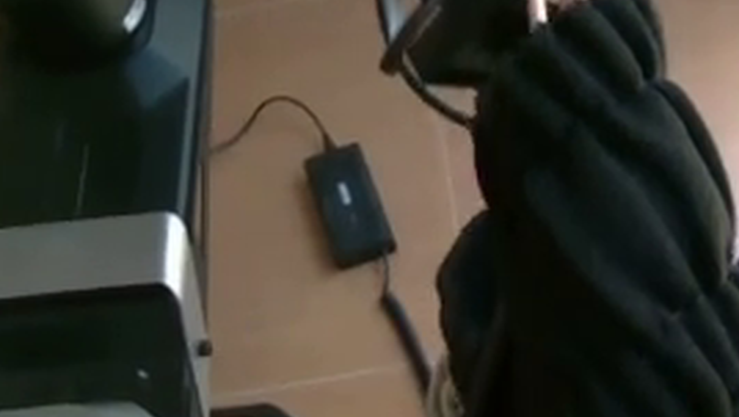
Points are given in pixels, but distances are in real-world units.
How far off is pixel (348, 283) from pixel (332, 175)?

0.19 meters

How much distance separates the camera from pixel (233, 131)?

1.69 meters

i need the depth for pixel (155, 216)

0.57 meters

